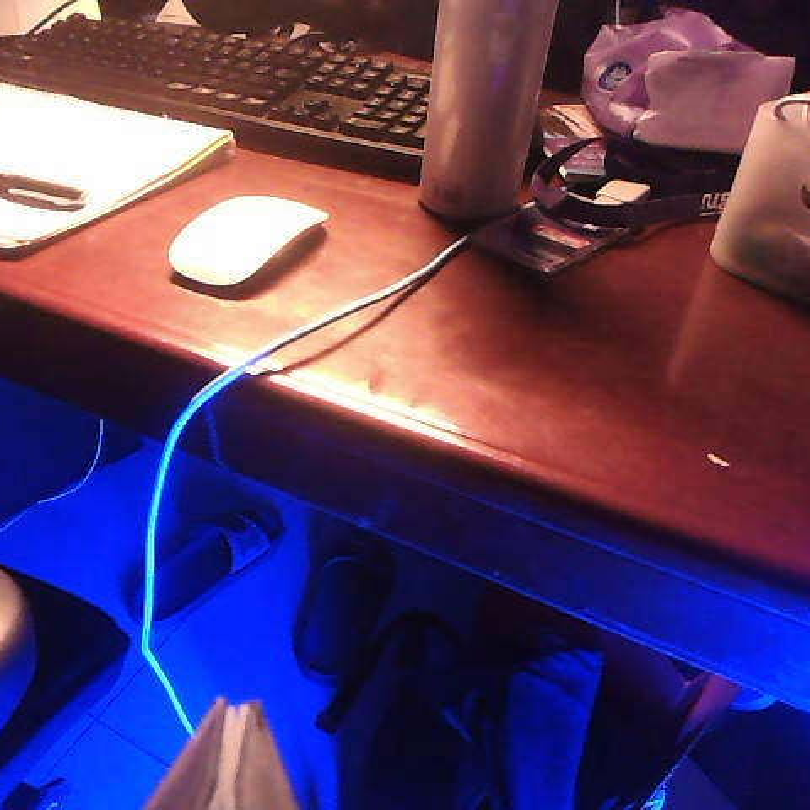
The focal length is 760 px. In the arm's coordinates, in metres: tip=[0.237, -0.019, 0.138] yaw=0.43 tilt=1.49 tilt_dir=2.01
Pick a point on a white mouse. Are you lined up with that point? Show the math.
White mouse: at (242, 232)
Spot straight below the gripper: below the image
Gap right in the image ≈ -0.037 m
Gap up in the image ≈ 0.371 m
Image right, in the arm's axes = (cos(yaw), sin(yaw)) = (cos(0.43), sin(0.43)) = (0.909, 0.417)
Image up, in the arm's axes = (-sin(yaw), cos(yaw)) = (-0.417, 0.909)
Move = gap right × image right + gap up × image up = -0.037 × (0.909, 0.417) + 0.371 × (-0.417, 0.909) = (-0.188, 0.322) m
Target = tip + move = (0.237, -0.019) + (-0.188, 0.322) = (0.049, 0.303) m
Distance to move = √((-0.188)² + 0.322²) = 0.373 m
Lined up (within 0.02 m)? 0.373 ≥ 0.02, so no
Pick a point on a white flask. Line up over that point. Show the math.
White flask: at (490, 54)
Spot straight below the gripper: below the image
Gap right in the image ≈ 0.105 m
Gap up in the image ≈ 0.417 m
Image right, in the arm's axes = (cos(yaw), sin(yaw)) = (cos(0.43), sin(0.43)) = (0.909, 0.417)
Image up, in the arm's axes = (-sin(yaw), cos(yaw)) = (-0.417, 0.909)
Move = gap right × image right + gap up × image up = 0.105 × (0.909, 0.417) + 0.417 × (-0.417, 0.909) = (-0.078, 0.423) m
Target = tip + move = (0.237, -0.019) + (-0.078, 0.423) = (0.159, 0.404) m
Distance to move = √((-0.078)² + 0.423²) = 0.430 m
Lined up to begin with (within 0.02 m)? 0.430 ≥ 0.02, so no
